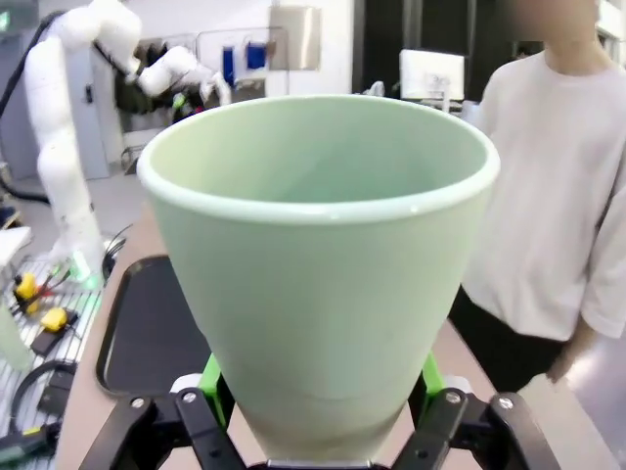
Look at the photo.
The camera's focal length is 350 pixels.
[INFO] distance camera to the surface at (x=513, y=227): 571 mm
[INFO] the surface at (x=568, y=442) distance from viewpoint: 1075 mm
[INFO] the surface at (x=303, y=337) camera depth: 63 mm
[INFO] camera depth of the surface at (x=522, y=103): 546 mm
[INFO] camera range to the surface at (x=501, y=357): 664 mm
